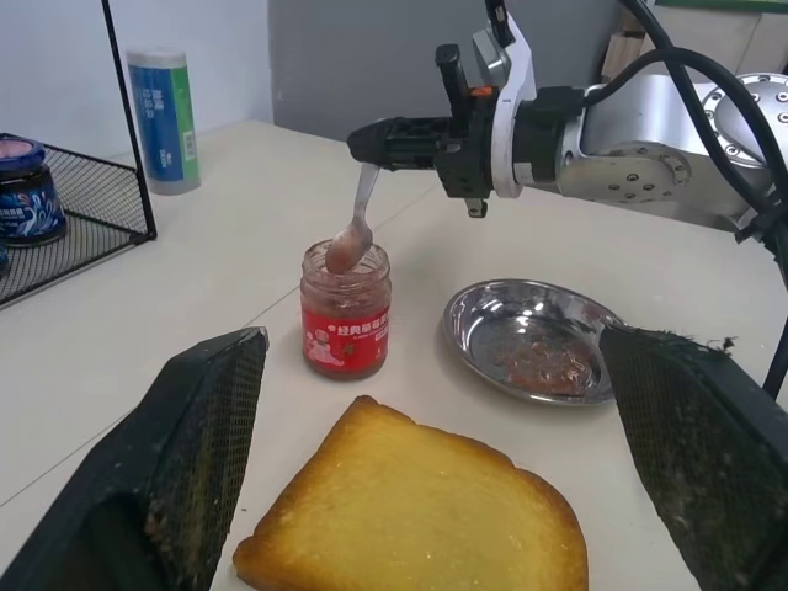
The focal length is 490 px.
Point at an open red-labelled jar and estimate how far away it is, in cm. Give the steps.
Pixel: (345, 308)
Edge pixels: (302, 309), (388, 309)
Size in pixels = 388 - 302 = 86 px
True size ≈ 5.3 cm
Distance from the camera = focal length · true size / size in pixels = 490 · 5.3 / 86 = 30.2 cm
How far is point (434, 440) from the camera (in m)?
0.262
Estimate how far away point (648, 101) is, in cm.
24.1
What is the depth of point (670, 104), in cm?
23.9
